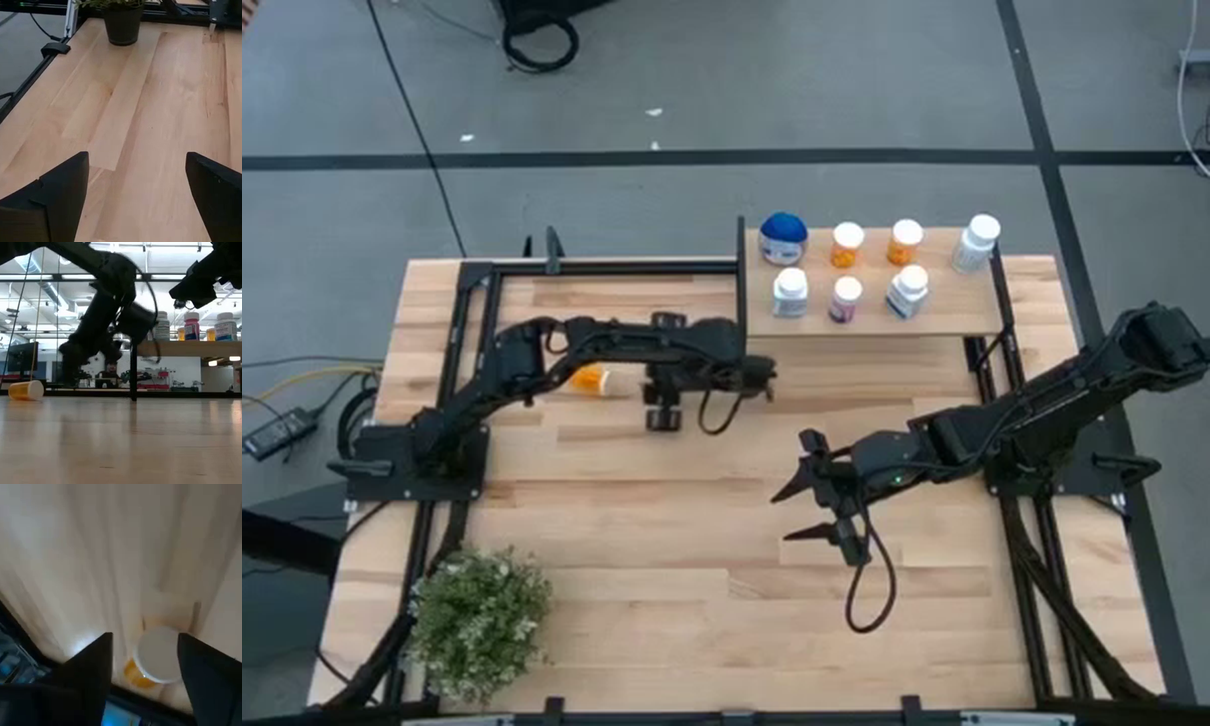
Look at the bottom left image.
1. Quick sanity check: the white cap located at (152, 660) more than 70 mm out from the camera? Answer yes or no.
yes
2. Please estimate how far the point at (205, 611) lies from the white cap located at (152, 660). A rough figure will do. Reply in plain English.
The point at (205, 611) and the white cap located at (152, 660) are 5 cm apart.
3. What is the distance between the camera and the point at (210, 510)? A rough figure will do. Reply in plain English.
The point at (210, 510) sits 10 cm from the camera.
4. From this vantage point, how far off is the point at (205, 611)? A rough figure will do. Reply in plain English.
The point at (205, 611) has a depth from the camera of 15 cm.
